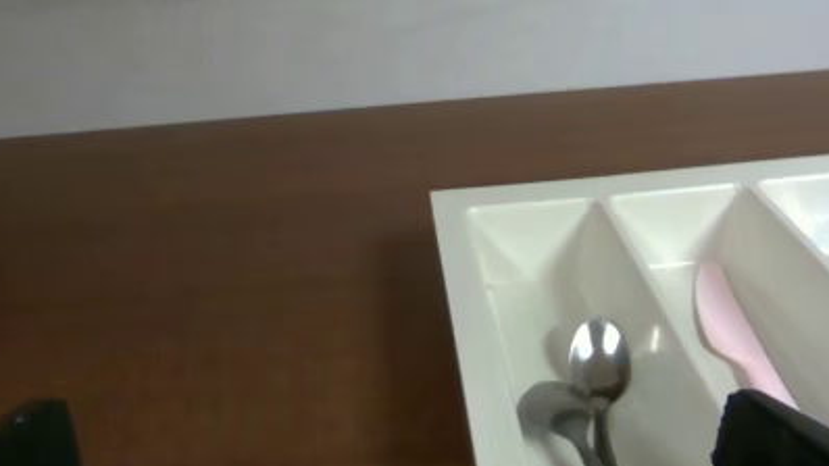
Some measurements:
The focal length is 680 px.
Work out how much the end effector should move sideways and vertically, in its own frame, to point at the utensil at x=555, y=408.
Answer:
Right: 0.068 metres, down: 0.148 metres
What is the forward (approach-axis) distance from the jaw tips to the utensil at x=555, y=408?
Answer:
0.158 metres
